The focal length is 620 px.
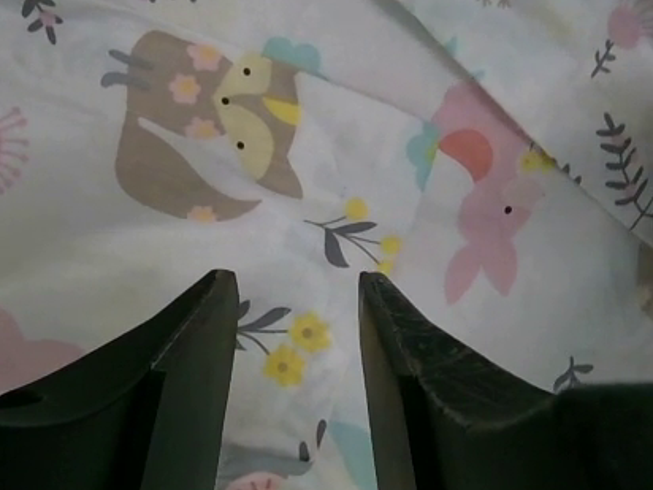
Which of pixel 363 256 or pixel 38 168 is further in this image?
pixel 363 256

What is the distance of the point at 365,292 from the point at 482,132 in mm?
101

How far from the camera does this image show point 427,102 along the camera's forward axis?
0.197m

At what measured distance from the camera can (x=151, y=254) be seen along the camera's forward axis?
19.4 cm

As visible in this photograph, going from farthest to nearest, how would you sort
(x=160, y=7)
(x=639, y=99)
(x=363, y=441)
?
(x=363, y=441), (x=639, y=99), (x=160, y=7)

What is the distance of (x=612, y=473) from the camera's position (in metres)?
0.032

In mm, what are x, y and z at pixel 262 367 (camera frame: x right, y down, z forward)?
(-22, 42, 215)

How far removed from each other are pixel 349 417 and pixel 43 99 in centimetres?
14.8

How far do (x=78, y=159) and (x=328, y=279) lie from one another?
0.287 feet

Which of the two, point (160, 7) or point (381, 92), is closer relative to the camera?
point (160, 7)

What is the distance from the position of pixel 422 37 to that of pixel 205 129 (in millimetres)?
73

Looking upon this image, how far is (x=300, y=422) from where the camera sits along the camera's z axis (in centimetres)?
22.5

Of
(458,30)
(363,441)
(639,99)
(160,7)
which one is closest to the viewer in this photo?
(160,7)

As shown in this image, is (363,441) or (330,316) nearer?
(330,316)

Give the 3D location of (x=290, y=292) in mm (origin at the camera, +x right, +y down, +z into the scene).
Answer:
(-12, 16, 208)

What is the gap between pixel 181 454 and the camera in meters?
0.094

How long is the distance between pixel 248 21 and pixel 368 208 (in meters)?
0.070

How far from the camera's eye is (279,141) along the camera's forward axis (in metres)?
0.191

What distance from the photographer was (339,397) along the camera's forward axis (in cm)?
22.5

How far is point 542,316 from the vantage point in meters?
0.233

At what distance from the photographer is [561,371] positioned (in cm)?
24.4

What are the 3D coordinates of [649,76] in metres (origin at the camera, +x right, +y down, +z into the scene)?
(0.111, -0.058, 0.212)

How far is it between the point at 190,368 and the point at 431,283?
133 millimetres
